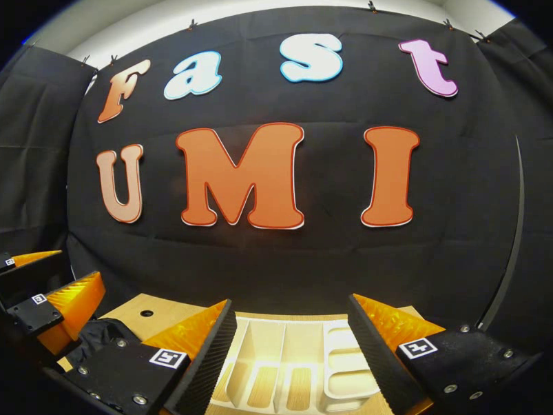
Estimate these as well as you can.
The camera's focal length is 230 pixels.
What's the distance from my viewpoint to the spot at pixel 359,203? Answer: Roughly 572 mm from the viewpoint.
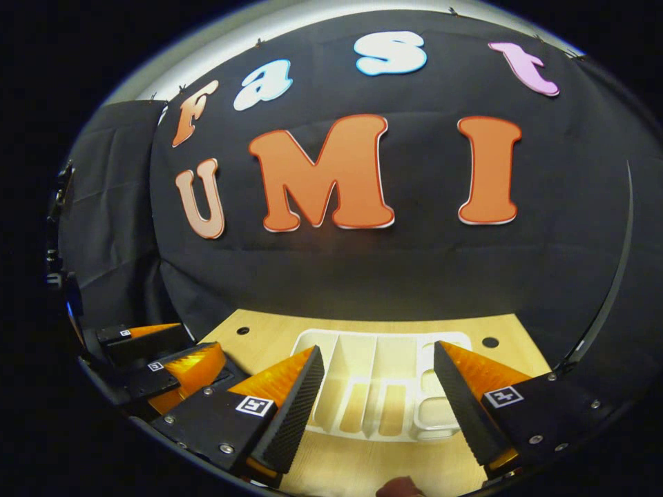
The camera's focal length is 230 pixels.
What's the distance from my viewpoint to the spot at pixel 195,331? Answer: Roughly 1029 mm from the viewpoint.
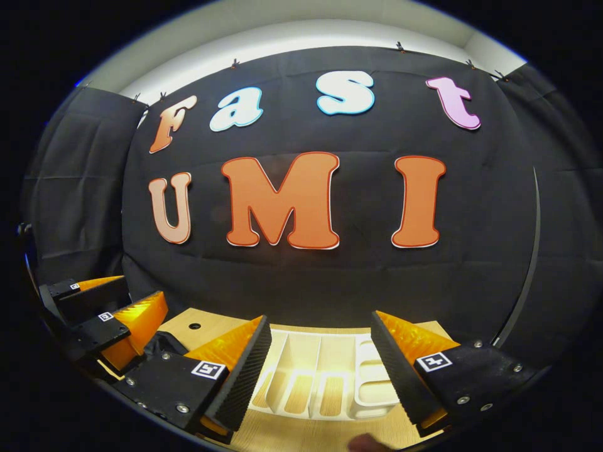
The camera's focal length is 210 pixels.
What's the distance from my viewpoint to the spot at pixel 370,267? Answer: Roughly 590 mm from the viewpoint.
